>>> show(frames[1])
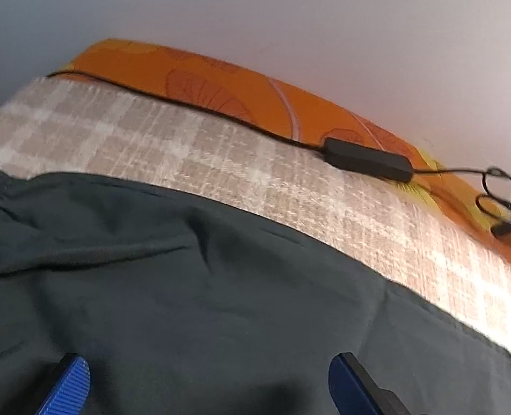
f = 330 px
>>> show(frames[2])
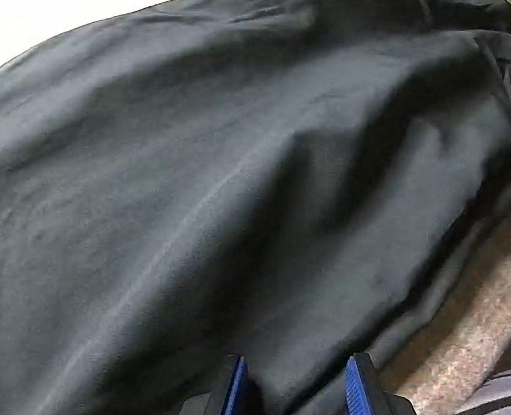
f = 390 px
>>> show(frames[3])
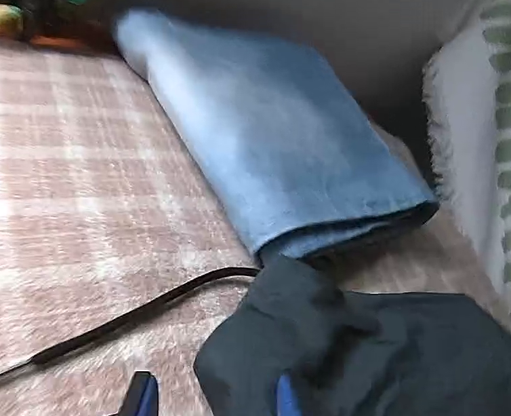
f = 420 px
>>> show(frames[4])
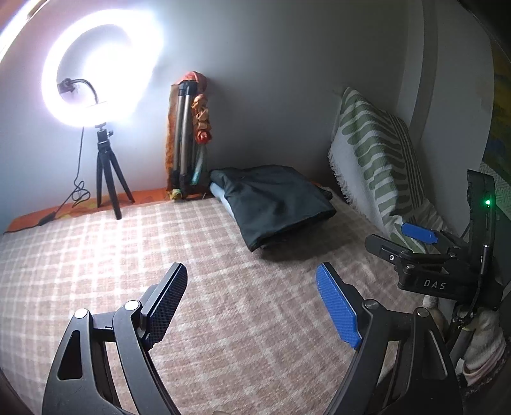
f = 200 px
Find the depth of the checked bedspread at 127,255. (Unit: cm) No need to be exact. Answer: about 30 centimeters
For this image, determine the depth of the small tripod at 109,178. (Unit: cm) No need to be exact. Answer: about 33 centimeters
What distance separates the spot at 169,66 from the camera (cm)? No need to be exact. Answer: about 30 centimeters
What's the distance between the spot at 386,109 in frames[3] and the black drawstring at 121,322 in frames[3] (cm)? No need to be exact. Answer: about 54 centimeters
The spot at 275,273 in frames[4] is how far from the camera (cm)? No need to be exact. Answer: about 33 centimeters
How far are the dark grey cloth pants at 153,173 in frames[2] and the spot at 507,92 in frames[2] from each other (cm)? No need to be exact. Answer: about 22 centimeters
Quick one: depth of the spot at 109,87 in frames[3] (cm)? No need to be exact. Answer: about 27 centimeters
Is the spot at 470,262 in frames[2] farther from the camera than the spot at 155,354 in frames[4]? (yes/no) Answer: no
